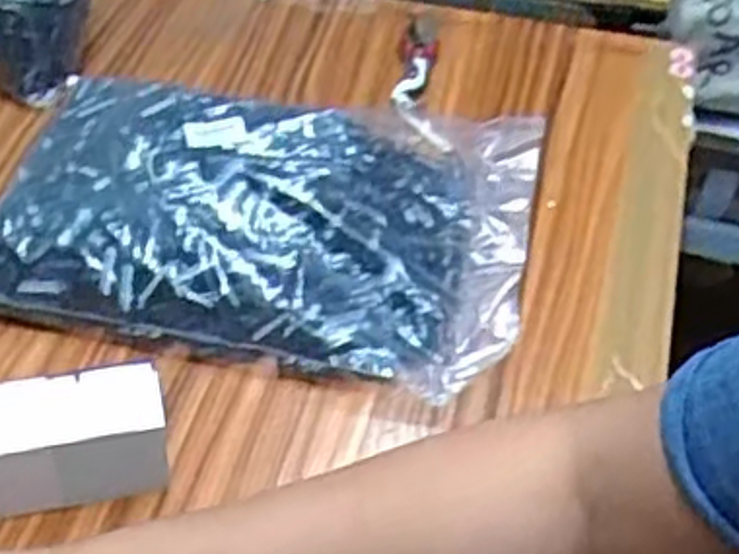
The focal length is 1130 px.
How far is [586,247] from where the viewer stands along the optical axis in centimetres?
62.8

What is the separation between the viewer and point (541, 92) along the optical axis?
741 mm

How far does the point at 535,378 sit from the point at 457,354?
0.132 ft

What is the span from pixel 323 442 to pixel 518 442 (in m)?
0.123

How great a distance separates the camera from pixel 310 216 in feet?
1.892

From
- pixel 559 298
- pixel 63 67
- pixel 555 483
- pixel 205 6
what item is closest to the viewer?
pixel 555 483

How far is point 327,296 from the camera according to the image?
56.0 cm

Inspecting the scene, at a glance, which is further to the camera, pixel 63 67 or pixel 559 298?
pixel 63 67

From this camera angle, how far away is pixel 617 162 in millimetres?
681

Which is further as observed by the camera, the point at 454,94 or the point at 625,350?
the point at 454,94

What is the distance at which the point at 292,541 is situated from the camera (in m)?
0.430

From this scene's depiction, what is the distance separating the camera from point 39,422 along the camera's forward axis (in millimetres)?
471

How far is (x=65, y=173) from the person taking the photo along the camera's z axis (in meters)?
0.580

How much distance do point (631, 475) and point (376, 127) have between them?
29.0 centimetres

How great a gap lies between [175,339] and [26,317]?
0.079 meters

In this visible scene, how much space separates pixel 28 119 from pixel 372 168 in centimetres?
23.2

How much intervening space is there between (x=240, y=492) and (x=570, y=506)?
162 millimetres

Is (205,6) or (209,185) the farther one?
(205,6)

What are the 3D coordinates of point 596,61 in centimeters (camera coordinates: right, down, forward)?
(15.0, -14.4, 76.2)

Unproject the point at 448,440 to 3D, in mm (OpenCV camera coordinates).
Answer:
(31, 65, 454)

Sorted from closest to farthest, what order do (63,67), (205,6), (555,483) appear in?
(555,483) < (63,67) < (205,6)

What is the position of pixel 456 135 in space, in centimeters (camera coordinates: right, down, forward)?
(4.9, -8.1, 65.0)

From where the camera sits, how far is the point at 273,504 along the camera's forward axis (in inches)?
17.43
